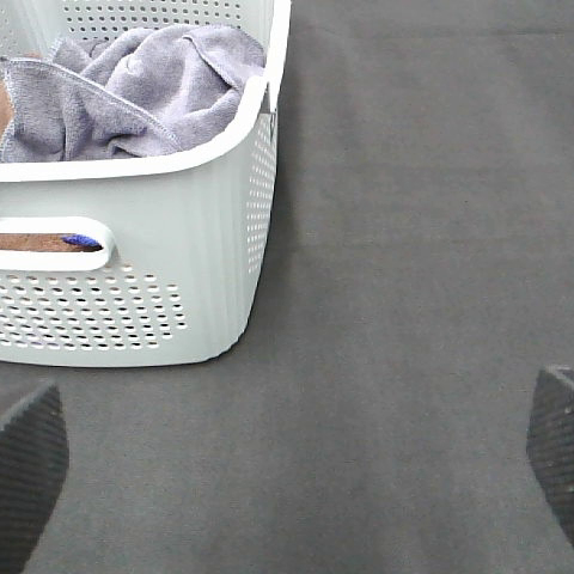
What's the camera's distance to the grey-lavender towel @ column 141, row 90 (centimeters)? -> 47.3 cm.
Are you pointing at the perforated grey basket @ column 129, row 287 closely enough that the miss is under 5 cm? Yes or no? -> No.
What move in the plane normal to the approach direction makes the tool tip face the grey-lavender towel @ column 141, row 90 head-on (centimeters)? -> 11.6 cm left, 3.2 cm up.
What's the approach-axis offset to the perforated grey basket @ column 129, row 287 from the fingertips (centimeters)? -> 19.8 cm.
